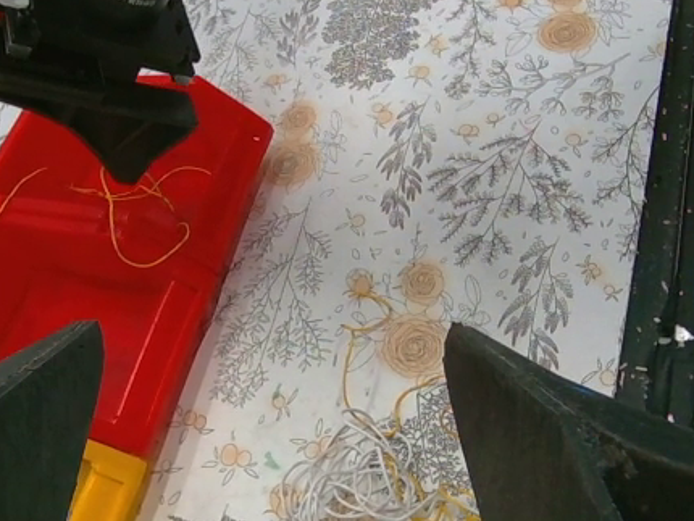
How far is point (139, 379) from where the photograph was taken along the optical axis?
360mm

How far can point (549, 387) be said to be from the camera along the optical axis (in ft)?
0.345

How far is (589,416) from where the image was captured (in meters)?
0.093

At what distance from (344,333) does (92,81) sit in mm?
207

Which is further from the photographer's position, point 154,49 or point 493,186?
point 493,186

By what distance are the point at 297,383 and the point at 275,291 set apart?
0.067 m

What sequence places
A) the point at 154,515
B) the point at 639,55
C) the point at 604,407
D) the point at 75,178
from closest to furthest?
the point at 604,407 → the point at 154,515 → the point at 639,55 → the point at 75,178

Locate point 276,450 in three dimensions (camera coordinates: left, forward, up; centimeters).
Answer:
(4.1, 36.9, -11.2)

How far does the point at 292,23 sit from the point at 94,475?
0.394m

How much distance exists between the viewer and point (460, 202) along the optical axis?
423mm

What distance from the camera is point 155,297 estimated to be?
428 millimetres

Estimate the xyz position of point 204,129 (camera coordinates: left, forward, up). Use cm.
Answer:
(10.4, 45.2, 9.5)

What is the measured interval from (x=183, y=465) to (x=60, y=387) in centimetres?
28.1

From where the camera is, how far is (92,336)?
13.9 cm

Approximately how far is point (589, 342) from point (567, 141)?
0.139m

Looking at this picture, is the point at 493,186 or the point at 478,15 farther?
the point at 478,15

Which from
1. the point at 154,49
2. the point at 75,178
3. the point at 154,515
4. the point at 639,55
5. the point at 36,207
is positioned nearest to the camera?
the point at 154,49

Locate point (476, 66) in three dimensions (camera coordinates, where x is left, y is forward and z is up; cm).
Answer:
(-9.4, 47.4, 14.1)

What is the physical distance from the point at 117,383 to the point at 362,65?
0.301m

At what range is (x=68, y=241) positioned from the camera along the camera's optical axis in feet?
1.267

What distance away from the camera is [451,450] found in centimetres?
35.0

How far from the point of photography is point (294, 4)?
21.81 inches

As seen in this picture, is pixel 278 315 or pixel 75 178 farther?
pixel 75 178
